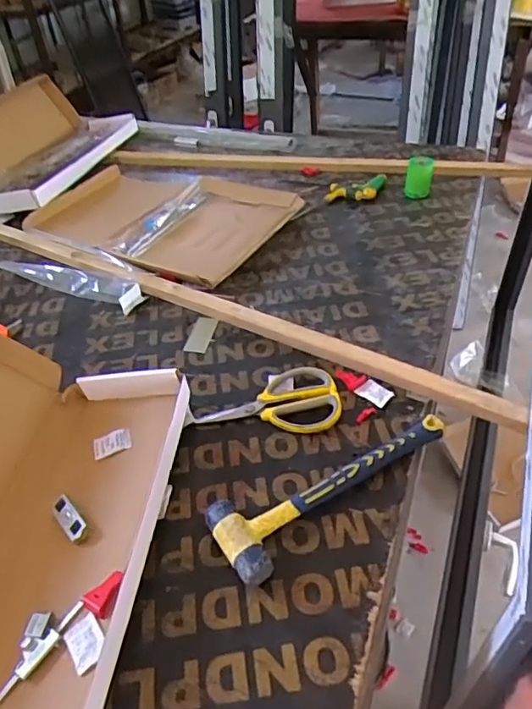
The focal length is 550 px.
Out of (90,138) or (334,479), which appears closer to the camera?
(334,479)

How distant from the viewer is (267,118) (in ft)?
6.103

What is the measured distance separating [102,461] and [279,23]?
1656 millimetres

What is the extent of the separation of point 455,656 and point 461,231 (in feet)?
2.668

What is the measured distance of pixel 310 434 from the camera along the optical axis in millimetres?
585

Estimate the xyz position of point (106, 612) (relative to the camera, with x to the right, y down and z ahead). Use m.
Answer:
(-0.127, 0.206, 0.435)

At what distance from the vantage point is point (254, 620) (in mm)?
445

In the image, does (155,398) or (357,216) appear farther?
(357,216)

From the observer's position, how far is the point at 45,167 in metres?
1.118

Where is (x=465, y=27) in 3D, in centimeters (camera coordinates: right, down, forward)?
(62.5, -102.6, 171.3)

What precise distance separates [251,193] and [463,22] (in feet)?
3.975

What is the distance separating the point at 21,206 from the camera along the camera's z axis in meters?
0.979

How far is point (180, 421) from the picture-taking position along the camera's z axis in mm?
589

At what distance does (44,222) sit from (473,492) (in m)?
1.035

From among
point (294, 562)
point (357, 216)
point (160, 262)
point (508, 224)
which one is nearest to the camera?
point (294, 562)

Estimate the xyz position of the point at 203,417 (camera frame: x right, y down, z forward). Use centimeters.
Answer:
(-7.0, 7.1, 61.6)

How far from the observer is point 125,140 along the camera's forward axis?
1.255 meters

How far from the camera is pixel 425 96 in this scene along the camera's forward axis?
1874mm

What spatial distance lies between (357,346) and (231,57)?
5.605 ft

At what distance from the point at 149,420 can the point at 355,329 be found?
289mm

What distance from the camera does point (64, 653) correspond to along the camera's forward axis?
41.9cm

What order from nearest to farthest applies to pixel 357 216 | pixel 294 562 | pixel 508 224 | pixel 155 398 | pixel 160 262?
1. pixel 294 562
2. pixel 155 398
3. pixel 160 262
4. pixel 357 216
5. pixel 508 224
